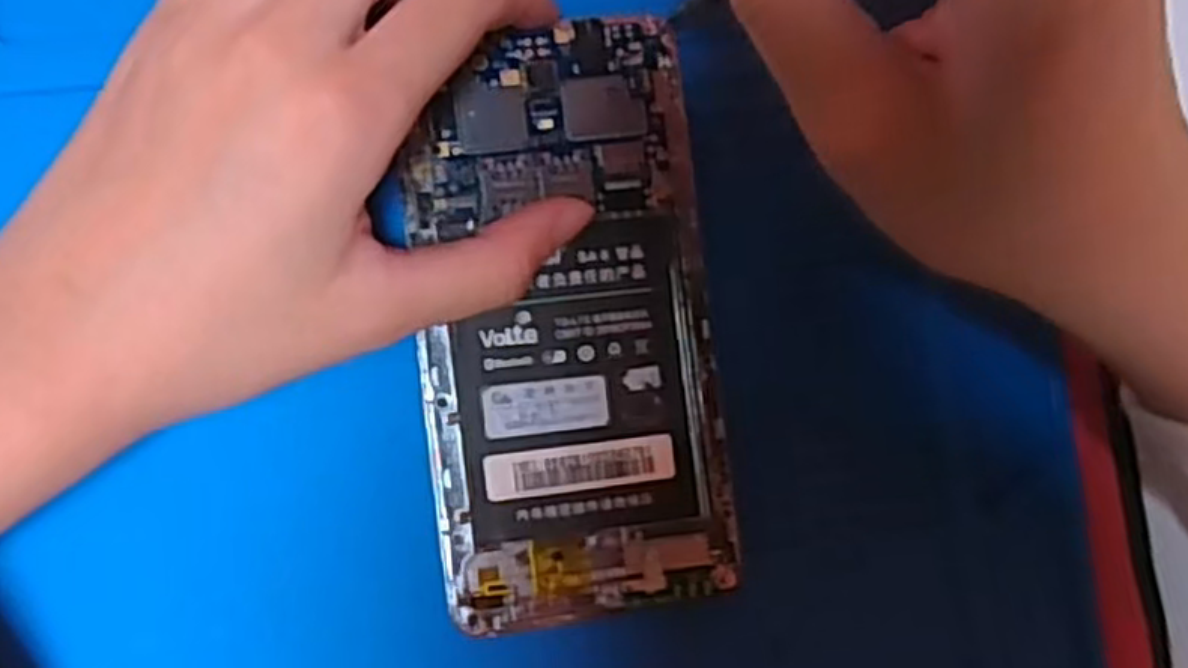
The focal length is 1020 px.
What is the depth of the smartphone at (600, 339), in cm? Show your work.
Edge pixels: (520, 33), (596, 620)
Actual size across the view: about 14.0 cm
Size in the image = sqrt((596 - 520)^2 + (620 - 33)^2) = 592 px
Distance from the camera = focal length * actual size / size in the image = 1020 * 14.0 / 592 = 24.1 cm
